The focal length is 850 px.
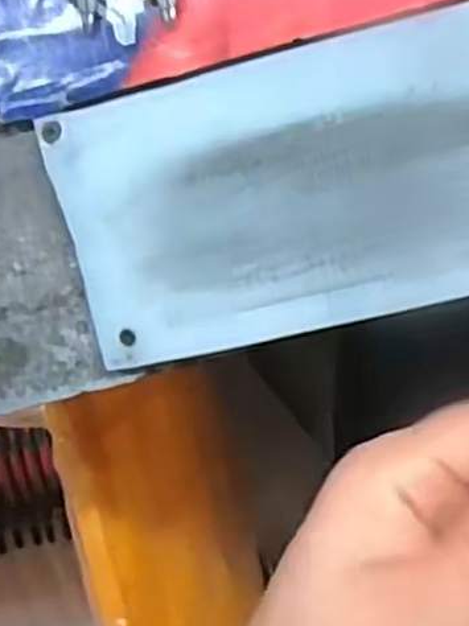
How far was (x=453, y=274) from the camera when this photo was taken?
0.275 meters

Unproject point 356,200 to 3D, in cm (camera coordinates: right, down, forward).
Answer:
(4.0, -3.8, 27.9)

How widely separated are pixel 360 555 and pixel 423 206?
117mm

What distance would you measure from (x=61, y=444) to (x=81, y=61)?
24.6 centimetres

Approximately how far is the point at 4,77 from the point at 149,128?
6.0 centimetres

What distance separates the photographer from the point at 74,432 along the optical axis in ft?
1.602

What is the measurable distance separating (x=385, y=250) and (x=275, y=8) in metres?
0.090

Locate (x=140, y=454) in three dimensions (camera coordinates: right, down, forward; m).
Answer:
(-0.062, 0.094, 0.601)

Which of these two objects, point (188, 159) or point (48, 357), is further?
point (48, 357)

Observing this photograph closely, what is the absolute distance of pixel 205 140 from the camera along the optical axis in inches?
11.33

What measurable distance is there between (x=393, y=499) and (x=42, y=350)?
0.520ft

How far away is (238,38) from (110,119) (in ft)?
0.174

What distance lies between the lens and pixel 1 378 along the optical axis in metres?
0.328

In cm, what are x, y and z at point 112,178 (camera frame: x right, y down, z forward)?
(-4.2, -4.7, 30.0)

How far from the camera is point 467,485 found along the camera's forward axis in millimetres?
215

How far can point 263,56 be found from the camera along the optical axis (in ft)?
0.924

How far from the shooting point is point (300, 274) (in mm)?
288

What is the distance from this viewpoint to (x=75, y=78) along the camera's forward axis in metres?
0.302

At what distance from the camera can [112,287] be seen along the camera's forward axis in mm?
302
